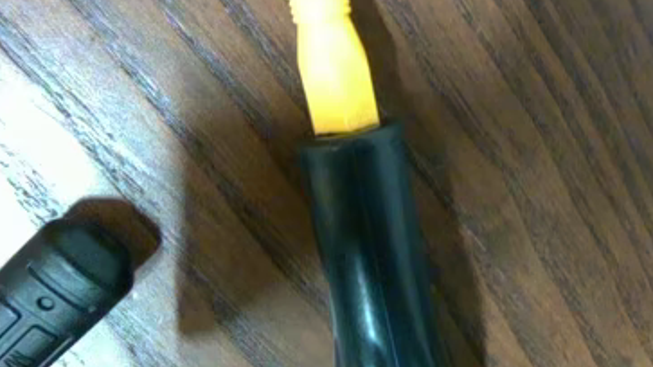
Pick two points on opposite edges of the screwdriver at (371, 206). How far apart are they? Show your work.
Real size: about 1.7 cm
Endpoints: (313, 218), (412, 198)
Size in pixels = sqrt((412 - 313)^2 + (218 - 198)^2) = 101 px
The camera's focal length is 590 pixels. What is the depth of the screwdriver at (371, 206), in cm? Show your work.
Distance = focal length * real size / size in pixels = 590 * 1.7 / 101 = 9.9 cm
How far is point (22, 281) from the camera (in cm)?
9.3
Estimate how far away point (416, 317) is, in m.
0.100
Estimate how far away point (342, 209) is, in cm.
9.3
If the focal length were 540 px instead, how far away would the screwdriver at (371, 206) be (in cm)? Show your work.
Distance = focal length * real size / size in pixels = 540 * 1.7 / 101 = 9.1 cm
